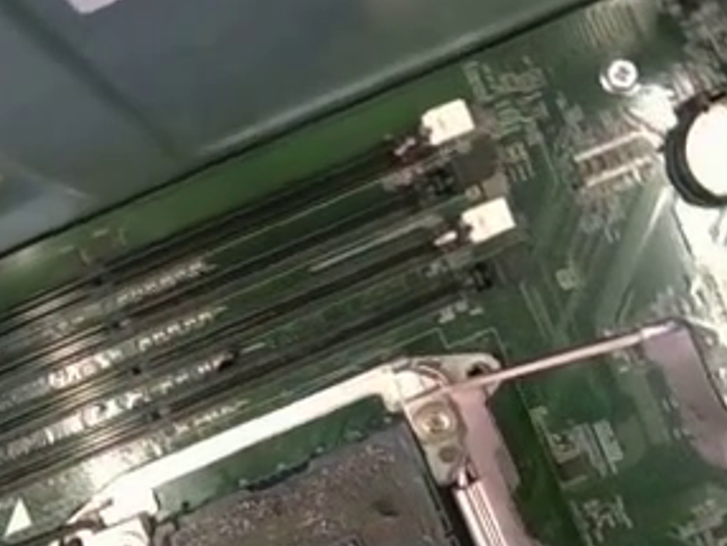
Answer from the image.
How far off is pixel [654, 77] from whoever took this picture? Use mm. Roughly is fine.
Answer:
217 mm or so.
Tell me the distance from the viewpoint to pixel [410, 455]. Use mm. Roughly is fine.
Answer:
208 mm or so.
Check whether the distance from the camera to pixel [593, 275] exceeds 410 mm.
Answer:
No
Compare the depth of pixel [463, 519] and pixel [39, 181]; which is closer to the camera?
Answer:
Pixel [39, 181], by the look of it.
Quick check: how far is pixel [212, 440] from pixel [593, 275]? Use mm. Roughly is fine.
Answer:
Looks like 88 mm.
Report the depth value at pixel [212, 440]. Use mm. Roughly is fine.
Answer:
About 212 mm from the camera.
